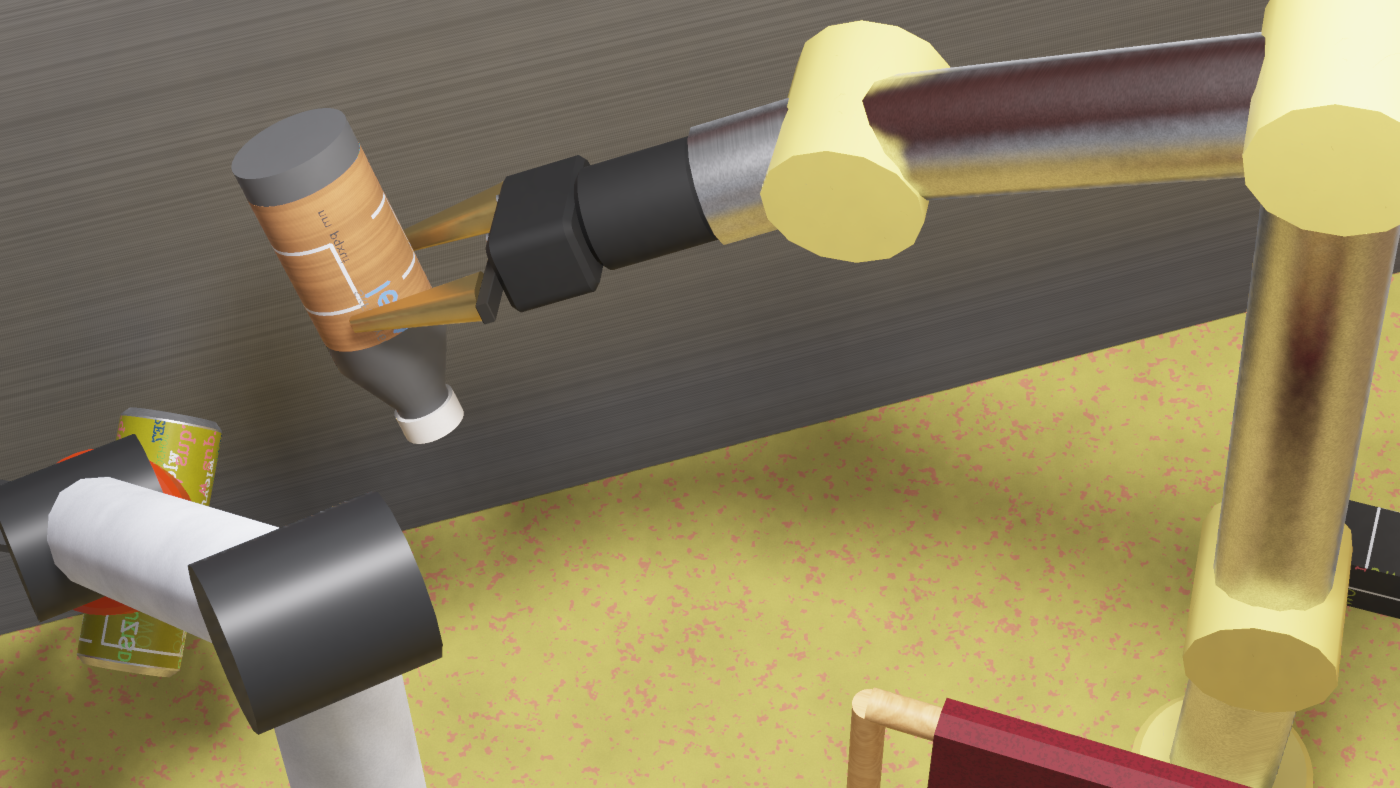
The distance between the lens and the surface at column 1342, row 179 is 1.06 m.
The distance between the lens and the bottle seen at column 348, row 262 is 1.28 m.
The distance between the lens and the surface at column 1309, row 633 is 1.31 m.
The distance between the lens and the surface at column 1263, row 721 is 1.39 m.
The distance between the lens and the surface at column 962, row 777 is 1.22 m.
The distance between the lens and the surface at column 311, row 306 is 1.30 m.
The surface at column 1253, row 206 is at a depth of 1.71 m.
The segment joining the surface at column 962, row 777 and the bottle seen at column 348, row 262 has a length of 0.35 m.
